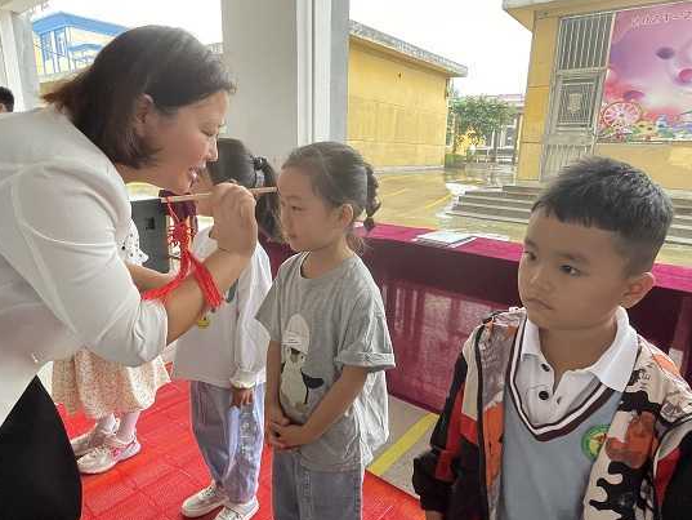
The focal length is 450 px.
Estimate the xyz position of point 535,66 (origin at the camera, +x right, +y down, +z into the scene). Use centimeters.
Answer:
(67, -68, 157)

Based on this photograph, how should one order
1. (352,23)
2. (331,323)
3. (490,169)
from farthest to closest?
1. (352,23)
2. (490,169)
3. (331,323)

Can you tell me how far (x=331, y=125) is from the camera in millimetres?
2228

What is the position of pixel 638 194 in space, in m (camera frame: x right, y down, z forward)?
(0.46, -0.10, 0.70)

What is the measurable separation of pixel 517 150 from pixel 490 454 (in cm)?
121

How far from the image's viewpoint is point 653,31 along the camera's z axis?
131 centimetres

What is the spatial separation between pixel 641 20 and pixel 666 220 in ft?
3.14

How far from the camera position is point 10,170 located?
25.7 inches

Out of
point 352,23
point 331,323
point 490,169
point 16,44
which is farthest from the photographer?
point 16,44

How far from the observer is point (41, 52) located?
4634 mm

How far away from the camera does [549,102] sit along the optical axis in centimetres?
156

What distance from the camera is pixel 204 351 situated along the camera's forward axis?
143 cm

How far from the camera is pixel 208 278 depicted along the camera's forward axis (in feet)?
2.81

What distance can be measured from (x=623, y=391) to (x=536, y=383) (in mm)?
129

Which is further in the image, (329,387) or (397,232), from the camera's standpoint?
(397,232)

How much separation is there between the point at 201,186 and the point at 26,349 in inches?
27.9

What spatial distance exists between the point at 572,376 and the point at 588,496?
0.19 m

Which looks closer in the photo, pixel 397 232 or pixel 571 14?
pixel 571 14

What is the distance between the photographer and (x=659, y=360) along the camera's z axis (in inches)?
28.4

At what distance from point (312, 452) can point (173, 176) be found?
68 cm

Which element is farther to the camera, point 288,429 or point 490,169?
point 490,169

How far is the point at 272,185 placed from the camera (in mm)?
1573

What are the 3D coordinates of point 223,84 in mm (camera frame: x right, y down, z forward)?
(-224, -322, 837)
